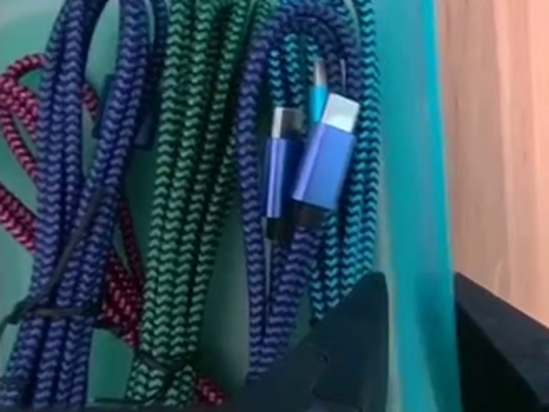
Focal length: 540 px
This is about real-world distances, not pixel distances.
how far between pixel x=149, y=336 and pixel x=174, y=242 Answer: ~2.4 cm
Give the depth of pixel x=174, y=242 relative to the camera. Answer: Roughly 14.3 cm.
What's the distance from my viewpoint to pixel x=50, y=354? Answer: Maybe 14.6 cm.
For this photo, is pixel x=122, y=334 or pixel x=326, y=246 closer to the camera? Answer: I'd say pixel x=326, y=246.
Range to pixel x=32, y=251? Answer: Depth: 16.1 cm.
